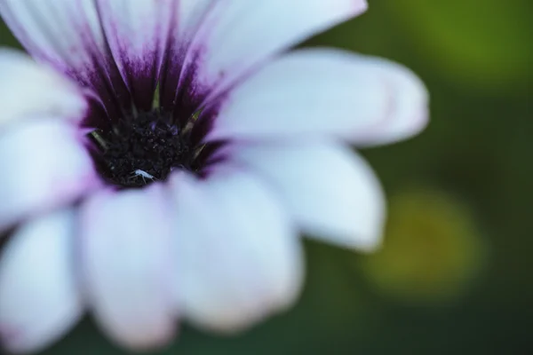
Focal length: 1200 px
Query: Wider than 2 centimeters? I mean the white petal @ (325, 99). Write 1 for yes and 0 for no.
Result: 0
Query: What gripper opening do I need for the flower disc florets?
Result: 1.1 centimeters, roughly.
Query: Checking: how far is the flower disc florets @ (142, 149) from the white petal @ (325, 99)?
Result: roughly 2.7 centimeters
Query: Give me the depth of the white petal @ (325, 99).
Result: Maybe 11.6 centimeters.
